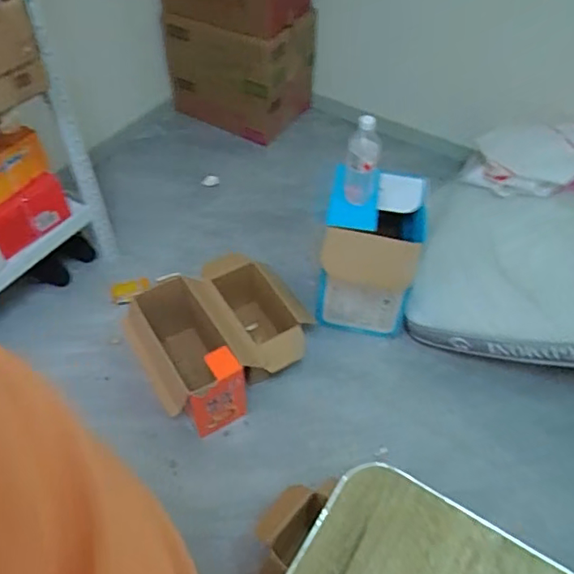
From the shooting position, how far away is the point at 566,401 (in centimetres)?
134.3

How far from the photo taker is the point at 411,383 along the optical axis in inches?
55.03

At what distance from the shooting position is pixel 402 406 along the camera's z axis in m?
1.371

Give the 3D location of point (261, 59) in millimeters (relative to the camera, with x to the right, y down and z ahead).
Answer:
(-79, -704, 1689)

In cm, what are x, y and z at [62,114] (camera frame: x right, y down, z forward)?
(-50.1, -38.5, 121.9)

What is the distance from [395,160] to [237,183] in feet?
1.715

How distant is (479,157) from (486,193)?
0.739 ft

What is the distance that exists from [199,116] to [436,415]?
127.3 cm

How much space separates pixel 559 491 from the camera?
4.140 feet

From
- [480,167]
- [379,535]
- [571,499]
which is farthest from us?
[480,167]

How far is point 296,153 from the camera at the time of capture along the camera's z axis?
1.858 meters

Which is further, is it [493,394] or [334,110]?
[334,110]

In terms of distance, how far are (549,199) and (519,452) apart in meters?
0.657

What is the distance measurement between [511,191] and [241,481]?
1.037 meters

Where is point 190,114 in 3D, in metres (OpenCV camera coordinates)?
(-0.336, -0.602, 1.906)

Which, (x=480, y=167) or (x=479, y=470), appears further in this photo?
(x=480, y=167)

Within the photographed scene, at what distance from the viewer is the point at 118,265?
1621mm

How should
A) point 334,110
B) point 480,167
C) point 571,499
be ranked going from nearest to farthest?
point 571,499
point 480,167
point 334,110

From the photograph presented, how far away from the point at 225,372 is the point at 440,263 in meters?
0.715

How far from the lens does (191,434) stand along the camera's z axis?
1.369 meters

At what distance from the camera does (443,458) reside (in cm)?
130.1

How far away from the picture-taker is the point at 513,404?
4.417 feet

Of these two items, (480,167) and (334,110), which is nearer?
(480,167)
